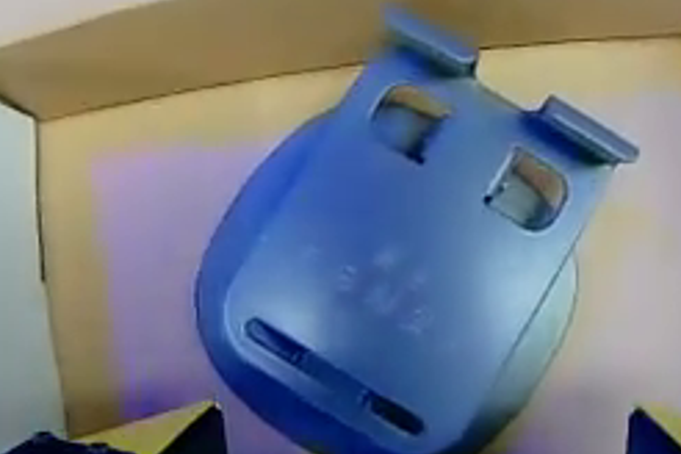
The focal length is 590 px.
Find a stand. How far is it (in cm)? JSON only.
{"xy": [391, 292], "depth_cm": 11.0}
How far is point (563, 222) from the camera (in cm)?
11.3
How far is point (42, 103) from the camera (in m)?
0.125
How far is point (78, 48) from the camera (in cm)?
10.7
